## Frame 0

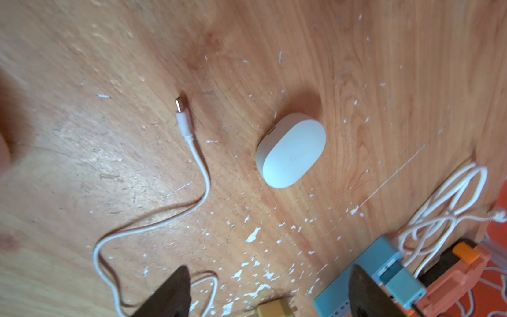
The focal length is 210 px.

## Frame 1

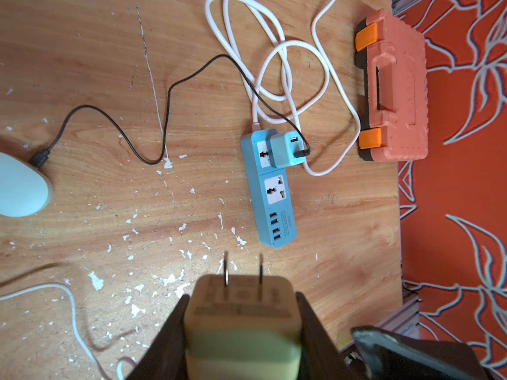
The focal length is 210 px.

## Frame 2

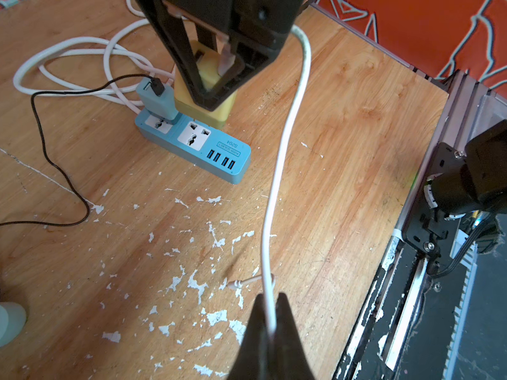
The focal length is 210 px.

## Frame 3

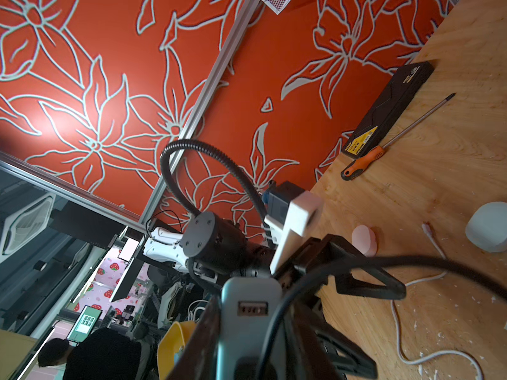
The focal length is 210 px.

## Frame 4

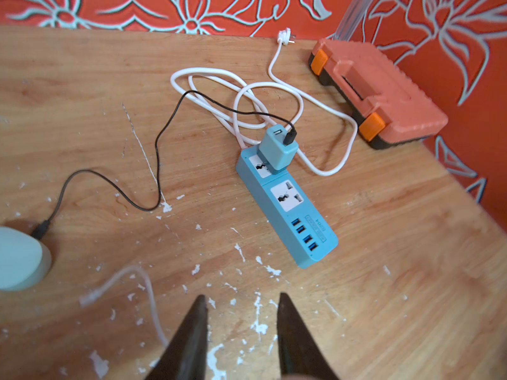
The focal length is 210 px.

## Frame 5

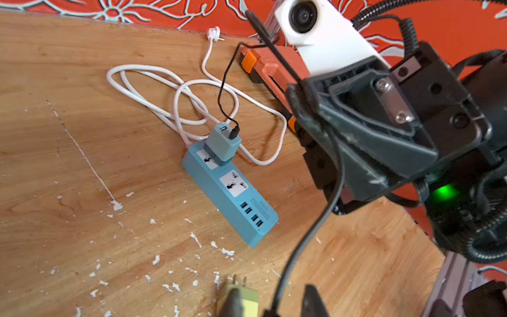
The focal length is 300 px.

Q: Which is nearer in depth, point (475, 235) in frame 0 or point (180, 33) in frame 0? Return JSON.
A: {"estimate": "point (180, 33) in frame 0"}
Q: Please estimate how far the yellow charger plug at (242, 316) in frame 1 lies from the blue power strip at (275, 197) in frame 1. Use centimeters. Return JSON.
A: {"estimate_cm": 24.1}
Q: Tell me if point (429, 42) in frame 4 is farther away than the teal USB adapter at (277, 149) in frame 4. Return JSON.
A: {"estimate": true}
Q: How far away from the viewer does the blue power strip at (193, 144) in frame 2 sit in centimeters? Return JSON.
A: {"estimate_cm": 29.5}
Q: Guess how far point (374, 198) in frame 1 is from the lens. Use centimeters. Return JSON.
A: {"estimate_cm": 49.7}
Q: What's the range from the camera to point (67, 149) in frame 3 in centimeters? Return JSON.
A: {"estimate_cm": 63.5}
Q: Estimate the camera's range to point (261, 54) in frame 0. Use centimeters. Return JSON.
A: {"estimate_cm": 14.0}
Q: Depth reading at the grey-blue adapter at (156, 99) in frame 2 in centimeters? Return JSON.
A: {"estimate_cm": 26.0}
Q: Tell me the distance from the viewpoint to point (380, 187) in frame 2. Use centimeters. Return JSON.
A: {"estimate_cm": 32.6}
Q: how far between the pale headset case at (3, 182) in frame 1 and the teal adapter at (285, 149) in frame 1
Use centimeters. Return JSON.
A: {"estimate_cm": 27.0}
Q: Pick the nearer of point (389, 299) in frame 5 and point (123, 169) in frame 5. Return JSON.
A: {"estimate": "point (123, 169) in frame 5"}
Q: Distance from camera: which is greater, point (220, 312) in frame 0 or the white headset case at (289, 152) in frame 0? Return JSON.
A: {"estimate": "point (220, 312) in frame 0"}
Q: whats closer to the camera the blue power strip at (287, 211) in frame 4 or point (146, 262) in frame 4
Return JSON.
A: {"estimate": "point (146, 262) in frame 4"}
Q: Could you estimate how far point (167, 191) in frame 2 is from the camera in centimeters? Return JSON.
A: {"estimate_cm": 30.3}
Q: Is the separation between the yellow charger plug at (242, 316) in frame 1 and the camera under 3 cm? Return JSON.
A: {"estimate": false}
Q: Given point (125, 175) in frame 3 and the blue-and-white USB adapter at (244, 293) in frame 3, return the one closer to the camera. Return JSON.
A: {"estimate": "blue-and-white USB adapter at (244, 293) in frame 3"}
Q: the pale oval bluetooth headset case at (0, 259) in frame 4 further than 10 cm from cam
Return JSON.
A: {"estimate": true}
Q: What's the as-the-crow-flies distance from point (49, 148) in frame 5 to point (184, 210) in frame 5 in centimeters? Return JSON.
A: {"estimate_cm": 17.3}
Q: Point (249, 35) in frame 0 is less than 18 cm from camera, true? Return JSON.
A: {"estimate": true}
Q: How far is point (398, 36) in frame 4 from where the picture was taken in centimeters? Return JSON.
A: {"estimate_cm": 56.0}
